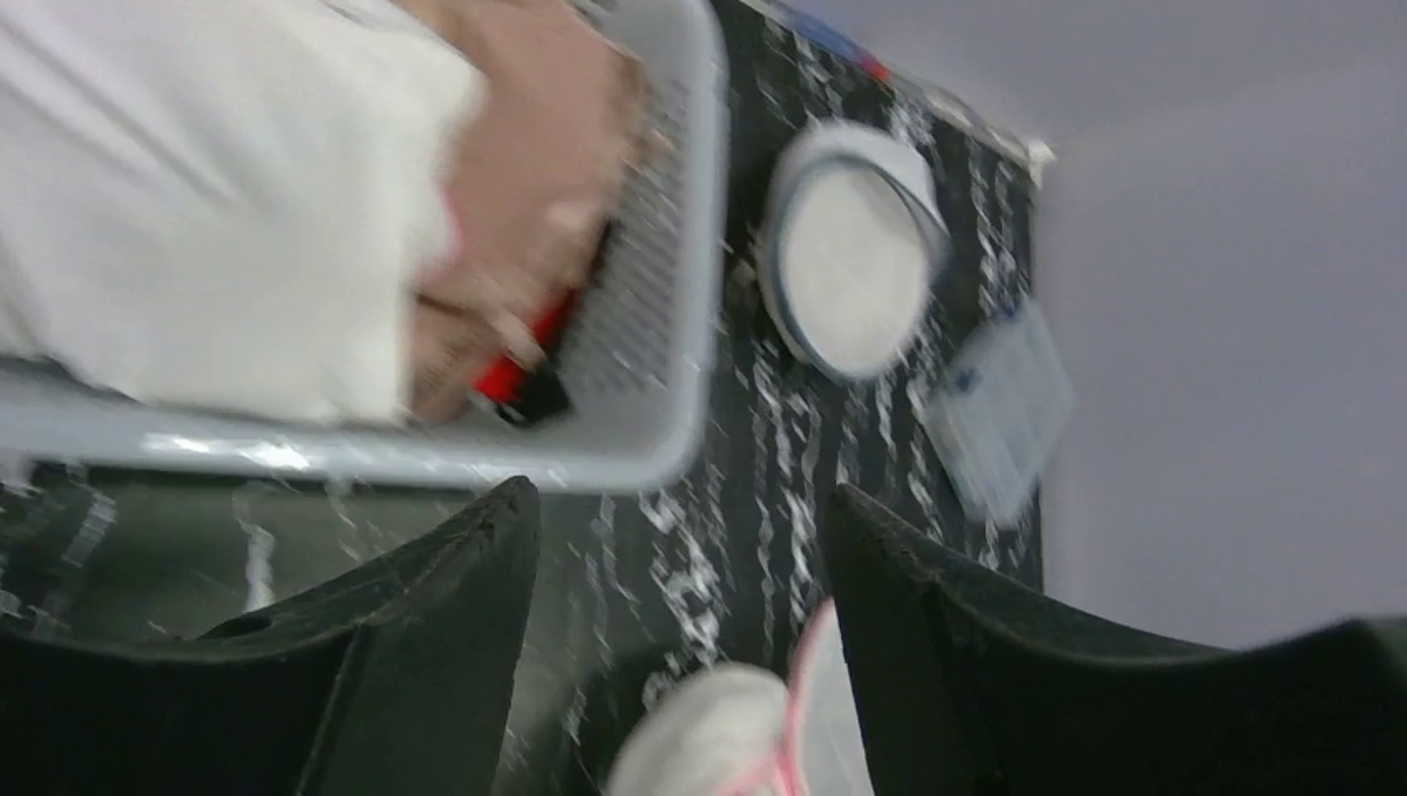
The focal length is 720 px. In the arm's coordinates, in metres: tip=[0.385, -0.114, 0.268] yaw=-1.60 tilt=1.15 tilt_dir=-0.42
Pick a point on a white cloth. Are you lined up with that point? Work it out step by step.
White cloth: at (226, 128)
Where the gripper would land if lowered vertically: (341, 490)
Gap right in the picture ≈ -0.072 m
Gap up in the picture ≈ 0.110 m
Picture right, in the arm's axes = (cos(yaw), sin(yaw)) = (cos(-1.60), sin(-1.60)) = (-0.029, -1.000)
Picture up, in the arm's axes = (-sin(yaw), cos(yaw)) = (1.000, -0.029)
Move = gap right × picture right + gap up × picture up = -0.072 × (-0.029, -1.000) + 0.110 × (1.000, -0.029) = (0.112, 0.069) m
Target = tip + move = (0.385, -0.114) + (0.112, 0.069) = (0.497, -0.045) m
Distance to move = √(0.112² + 0.069²) = 0.132 m
Lined up (within 0.02 m)? 0.132 ≥ 0.02, so no
